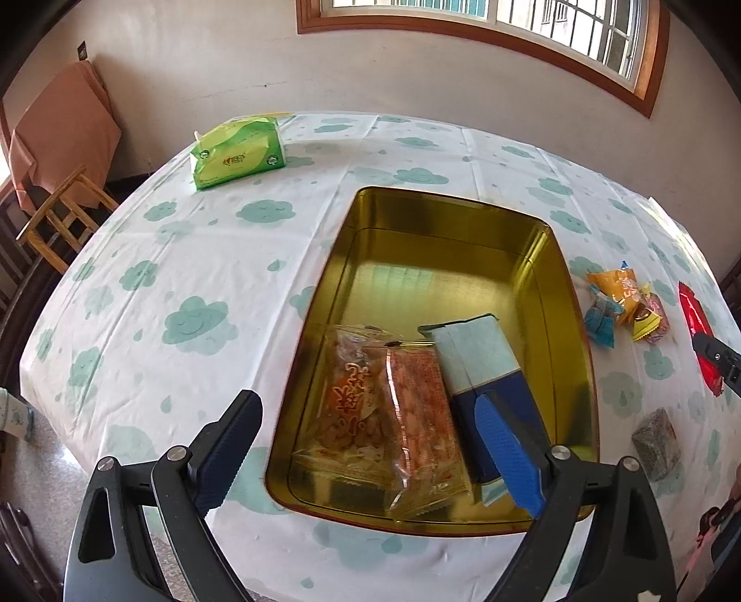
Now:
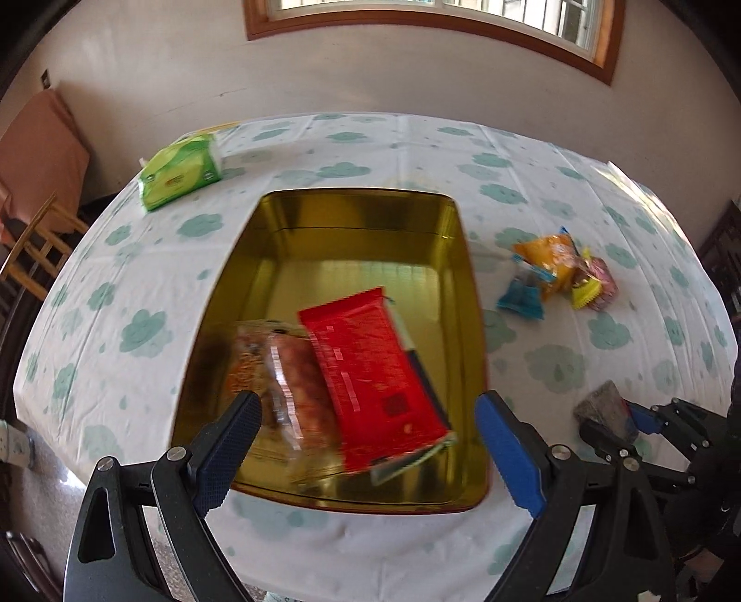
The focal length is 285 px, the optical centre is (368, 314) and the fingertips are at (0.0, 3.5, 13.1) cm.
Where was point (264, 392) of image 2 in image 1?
[374, 410]
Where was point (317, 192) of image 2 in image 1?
[414, 194]
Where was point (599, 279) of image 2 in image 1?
[657, 314]
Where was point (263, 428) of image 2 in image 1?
[369, 450]
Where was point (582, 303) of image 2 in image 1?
[641, 335]
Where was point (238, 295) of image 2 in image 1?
[330, 295]
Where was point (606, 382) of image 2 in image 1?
[659, 409]
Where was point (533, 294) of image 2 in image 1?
[608, 323]
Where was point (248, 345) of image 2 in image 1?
[352, 354]
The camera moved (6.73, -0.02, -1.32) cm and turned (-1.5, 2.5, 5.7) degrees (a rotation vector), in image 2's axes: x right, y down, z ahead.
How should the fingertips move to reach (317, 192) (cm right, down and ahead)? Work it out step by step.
Same point in image 1: (414, 194)
Lens distortion: too large to triangulate
Depth by eye ≈ 23.5 cm
Right of the camera ≈ -4.6 cm
Down from the camera ≈ -10.9 cm
Offset = (right, down, depth) − fingertips = (-4.6, -10.9, 23.5) − (0.0, 3.5, 13.1) = (-4.6, -14.4, 10.4) cm
Is that point where the fingertips would close? no
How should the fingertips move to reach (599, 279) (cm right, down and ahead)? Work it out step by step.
Same point in image 1: (657, 314)
Lens distortion: too large to triangulate
Depth by eye ≈ 20.5 cm
Right of the camera ≈ 22.2 cm
Down from the camera ≈ -3.4 cm
Offset = (right, down, depth) − fingertips = (22.2, -3.4, 20.5) − (0.0, 3.5, 13.1) = (22.2, -6.9, 7.4) cm
Is that point where the fingertips would close? no
